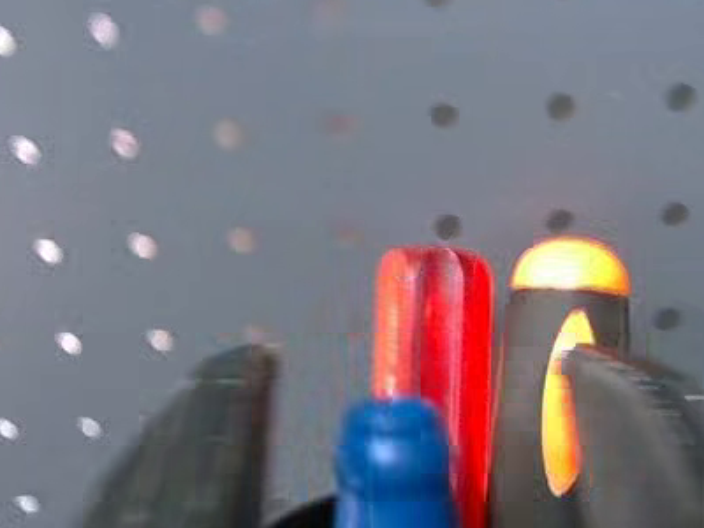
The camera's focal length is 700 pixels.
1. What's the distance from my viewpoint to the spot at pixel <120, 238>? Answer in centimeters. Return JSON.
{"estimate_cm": 17.2}
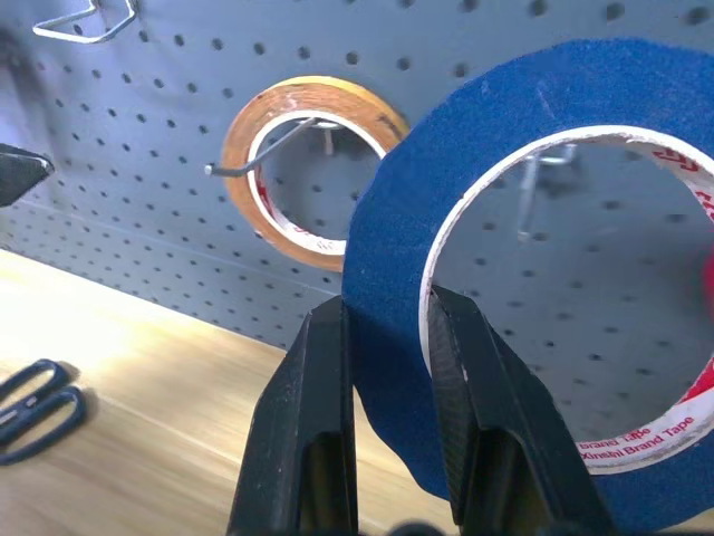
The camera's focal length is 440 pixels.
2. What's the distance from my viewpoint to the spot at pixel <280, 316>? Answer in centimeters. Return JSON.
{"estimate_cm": 38.3}
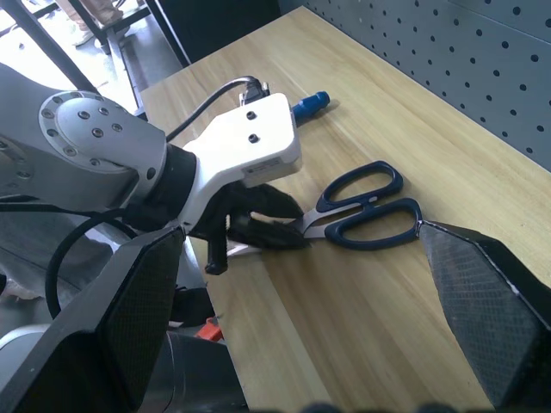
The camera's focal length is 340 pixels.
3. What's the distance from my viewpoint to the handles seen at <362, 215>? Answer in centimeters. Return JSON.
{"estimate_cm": 28.4}
